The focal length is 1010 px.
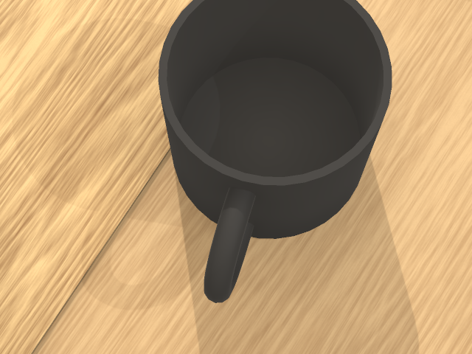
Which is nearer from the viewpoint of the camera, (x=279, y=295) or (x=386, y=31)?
(x=279, y=295)

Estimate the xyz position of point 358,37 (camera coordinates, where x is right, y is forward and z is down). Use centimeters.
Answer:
(4.6, 37.5, -5.2)

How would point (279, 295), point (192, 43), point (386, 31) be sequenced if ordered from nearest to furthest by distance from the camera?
point (192, 43), point (279, 295), point (386, 31)

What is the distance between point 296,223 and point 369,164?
0.166 ft

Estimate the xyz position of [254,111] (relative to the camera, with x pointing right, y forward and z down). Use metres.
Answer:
(0.008, 0.427, -0.028)

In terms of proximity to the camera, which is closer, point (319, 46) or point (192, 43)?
point (192, 43)

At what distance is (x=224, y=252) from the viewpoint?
347mm

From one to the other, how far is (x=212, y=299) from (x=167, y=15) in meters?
0.14

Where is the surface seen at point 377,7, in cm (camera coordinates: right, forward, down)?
(6.3, 44.9, -7.6)

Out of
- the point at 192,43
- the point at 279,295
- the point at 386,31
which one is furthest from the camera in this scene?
the point at 386,31

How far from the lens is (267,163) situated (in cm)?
42.0

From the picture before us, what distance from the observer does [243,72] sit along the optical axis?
0.43m

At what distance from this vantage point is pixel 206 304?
1.342 feet

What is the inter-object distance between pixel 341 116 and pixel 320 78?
1.9cm

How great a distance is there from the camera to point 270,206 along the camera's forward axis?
0.37 metres

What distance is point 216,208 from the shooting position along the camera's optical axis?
0.39 m

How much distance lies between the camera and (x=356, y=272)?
0.41 m

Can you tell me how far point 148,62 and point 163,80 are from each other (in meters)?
0.09

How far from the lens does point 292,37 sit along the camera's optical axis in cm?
41.3

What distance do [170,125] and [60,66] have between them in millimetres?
106

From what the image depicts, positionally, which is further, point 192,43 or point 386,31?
point 386,31

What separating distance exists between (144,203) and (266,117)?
6.3 centimetres

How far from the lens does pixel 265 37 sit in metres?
0.42
